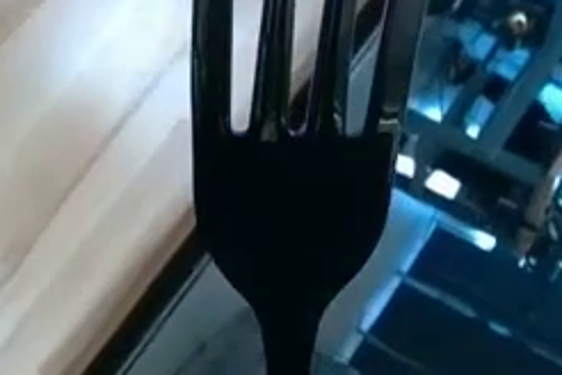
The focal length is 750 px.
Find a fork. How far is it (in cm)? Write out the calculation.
Location: (291, 179)
Endpoints: (195, 142), (393, 153)
Apparent size = √((393 - 195)² + (153 - 142)²) = 198 px
True size ≈ 2.6 cm
Depth = focal length × true size / apparent size = 750 × 2.6 / 198 = 9.8 cm
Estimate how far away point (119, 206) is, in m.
0.42
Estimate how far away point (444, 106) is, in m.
3.52
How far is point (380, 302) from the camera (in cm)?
411.9
